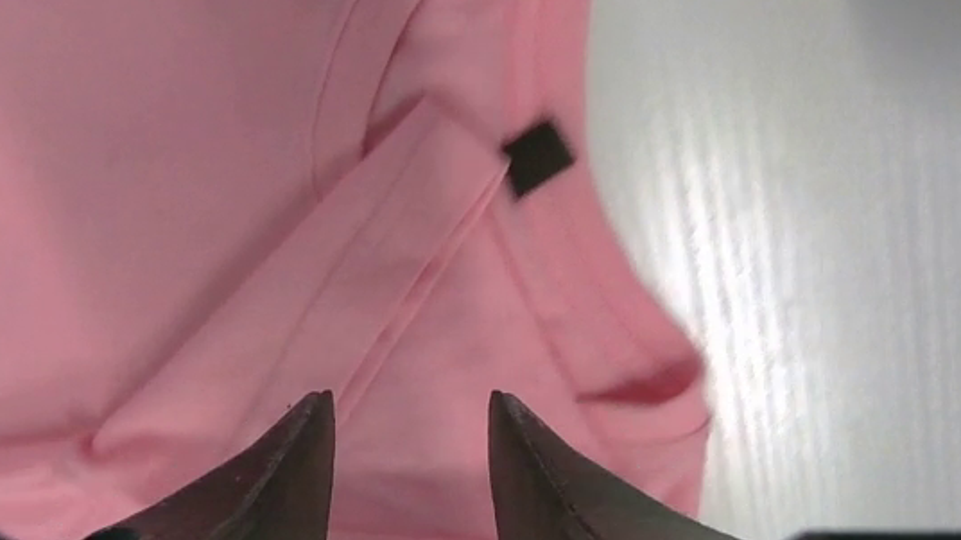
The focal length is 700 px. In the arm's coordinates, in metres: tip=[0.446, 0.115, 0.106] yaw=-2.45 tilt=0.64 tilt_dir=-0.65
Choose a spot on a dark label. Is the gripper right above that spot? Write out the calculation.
Dark label: pixel (538, 156)
Spot straight below the gripper: (451, 308)
Offset right in the picture ≈ 0.027 m
Offset up in the picture ≈ 0.049 m
Picture right, in the arm's axes = (cos(yaw), sin(yaw)) = (cos(-2.45), sin(-2.45)) = (-0.770, -0.638)
Picture up, in the arm's axes = (-sin(yaw), cos(yaw)) = (0.638, -0.770)
Move = offset right × picture right + offset up × picture up = 0.027 × (-0.770, -0.638) + 0.049 × (0.638, -0.770) = (0.010, -0.055) m
Target = tip + move = (0.446, 0.115) + (0.010, -0.055) = (0.456, 0.060) m
Distance to move = √(0.010² + (-0.055)²) = 0.056 m
Lined up (within 0.02 m)? 0.056 ≥ 0.02, so no
